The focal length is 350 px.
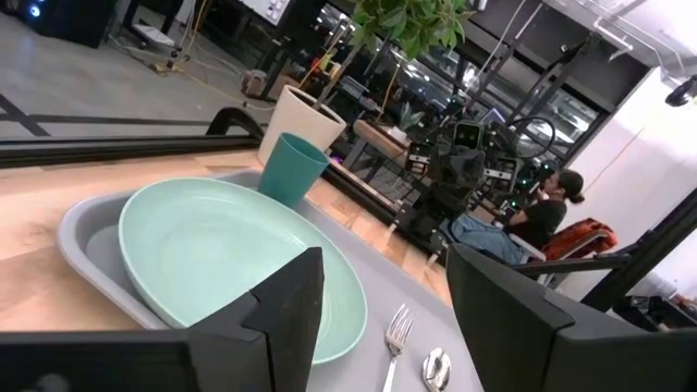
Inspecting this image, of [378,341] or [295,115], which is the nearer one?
[378,341]

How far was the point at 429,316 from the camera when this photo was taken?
0.52 metres

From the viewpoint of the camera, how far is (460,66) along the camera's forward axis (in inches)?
167.50

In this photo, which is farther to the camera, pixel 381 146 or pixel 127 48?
pixel 127 48

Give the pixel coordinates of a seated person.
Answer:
[541, 212]

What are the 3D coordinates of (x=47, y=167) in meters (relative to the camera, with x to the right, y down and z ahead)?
(-0.287, -0.031, 0.328)

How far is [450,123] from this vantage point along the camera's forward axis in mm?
616

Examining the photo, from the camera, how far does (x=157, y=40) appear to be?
3716 millimetres

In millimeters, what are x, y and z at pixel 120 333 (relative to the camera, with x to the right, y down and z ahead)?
(-24, 14, 36)

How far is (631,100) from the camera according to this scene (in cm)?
404.8

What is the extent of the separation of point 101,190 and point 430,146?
482 millimetres

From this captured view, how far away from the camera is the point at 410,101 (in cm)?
393.6

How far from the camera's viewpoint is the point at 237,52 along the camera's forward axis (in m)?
4.69

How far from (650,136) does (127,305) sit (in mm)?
5218

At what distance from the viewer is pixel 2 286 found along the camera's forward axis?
22.0 cm

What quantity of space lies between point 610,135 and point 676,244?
438.4 cm

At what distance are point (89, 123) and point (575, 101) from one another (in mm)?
4961

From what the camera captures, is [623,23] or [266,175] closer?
[266,175]
